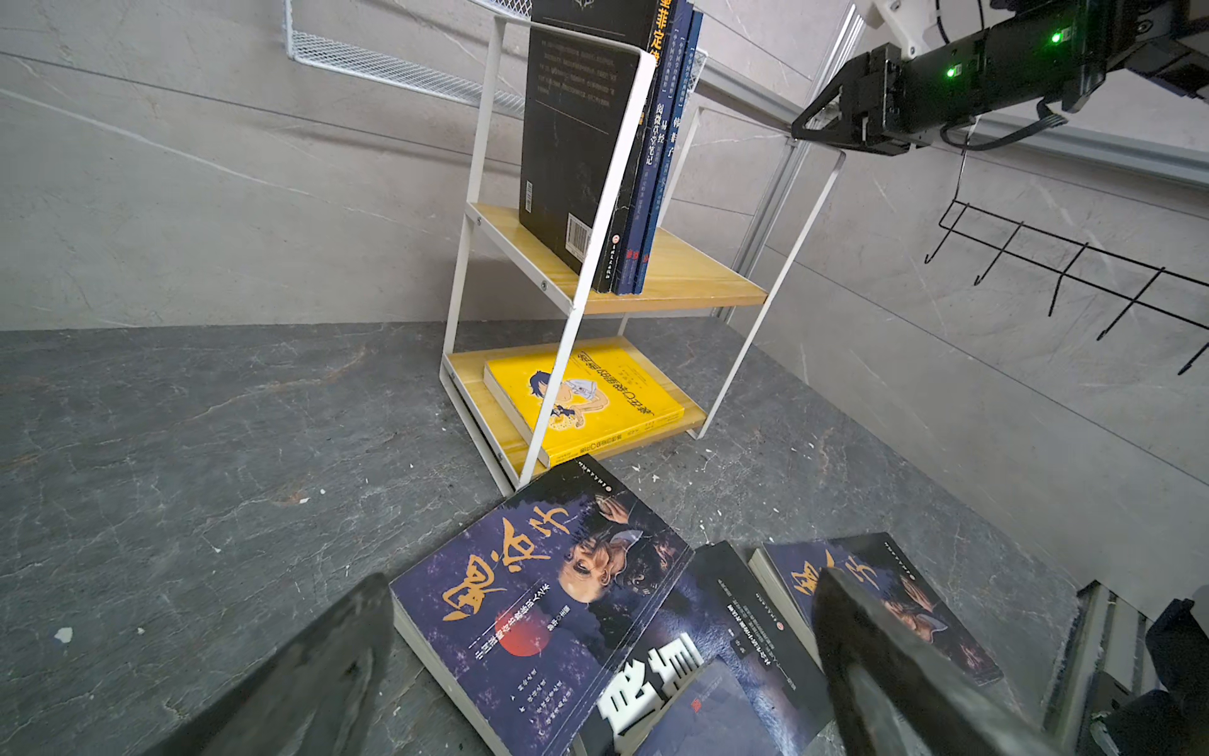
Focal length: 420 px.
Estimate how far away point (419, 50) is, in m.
0.472
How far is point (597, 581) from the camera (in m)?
0.339
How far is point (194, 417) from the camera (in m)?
0.381
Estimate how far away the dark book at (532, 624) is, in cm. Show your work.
Actual size ≈ 21.0 cm
Edges: (447, 692), (663, 522)
Apparent size = √((663 − 447)² + (692 − 522)²) = 275 px
Depth = focal length × actual size ÷ apparent size = 420 × 21.0 ÷ 275 = 32.1 cm
